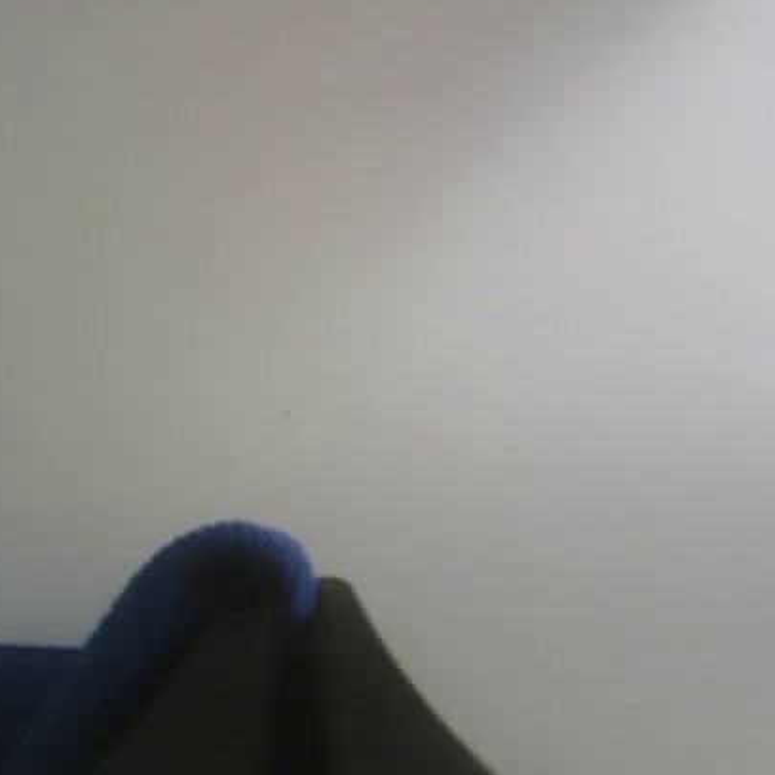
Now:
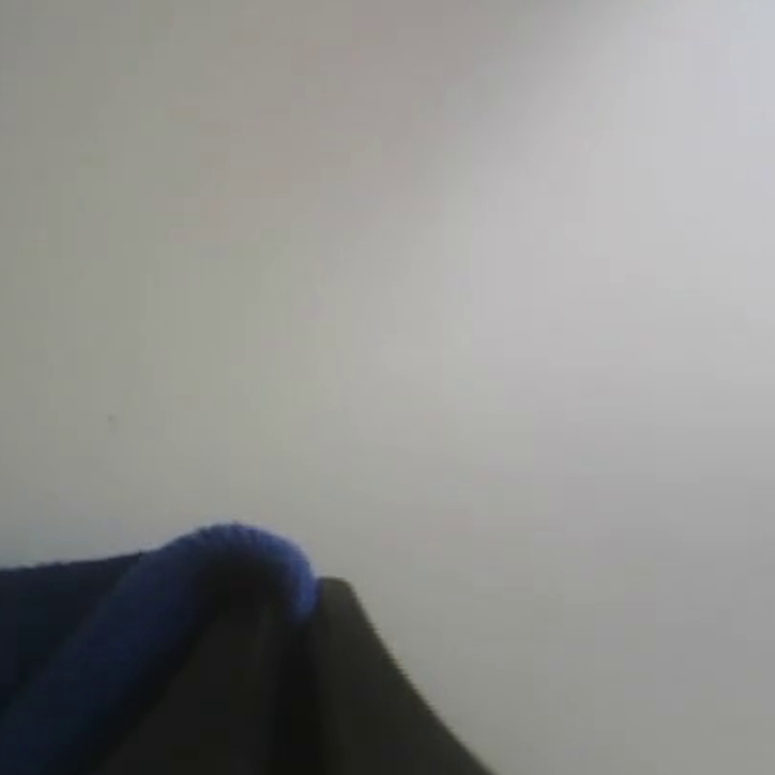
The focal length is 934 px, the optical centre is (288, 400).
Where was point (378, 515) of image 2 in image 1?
[514, 520]
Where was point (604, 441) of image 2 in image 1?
[721, 464]
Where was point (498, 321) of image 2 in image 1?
[629, 339]
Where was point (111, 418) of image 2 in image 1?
[272, 405]
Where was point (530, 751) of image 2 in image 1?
[646, 758]
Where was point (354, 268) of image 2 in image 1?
[498, 275]
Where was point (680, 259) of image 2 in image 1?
out of view
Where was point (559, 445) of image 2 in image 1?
[680, 464]
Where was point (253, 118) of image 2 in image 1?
[410, 117]
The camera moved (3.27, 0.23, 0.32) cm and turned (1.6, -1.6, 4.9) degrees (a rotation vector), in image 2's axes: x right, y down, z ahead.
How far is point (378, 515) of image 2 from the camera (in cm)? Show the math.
Same point in image 1: (514, 520)
Lens distortion: small
Corrected for the turn = (514, 520) rotated by (-1.6, 1.6, -4.9) degrees = (553, 526)
Shift in x = 553 - 378 = 175 px
Pixels from centre = 553 - 288 = 265 px
Depth = (focal length * move right - pixels from centre * move ahead) / shift = (934 * 3.27 - 265 * 0.32) / 175 = (3054.18 - 84.8) / 175 = 2969.38 / 175 = 17.0 cm
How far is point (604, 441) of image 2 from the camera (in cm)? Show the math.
Same point in image 1: (721, 464)
Lens distortion: small
Corrected for the turn = (721, 464) rotated by (-1.6, 1.6, -4.9) degrees = (759, 452)
Shift in x = 759 - 604 = 155 px
Pixels from centre = 759 - 288 = 471 px
Depth = (focal length * move right - pixels from centre * move ahead) / shift = (934 * 3.27 - 471 * 0.32) / 155 = (3054.18 - 150.72) / 155 = 2903.46 / 155 = 18.7 cm
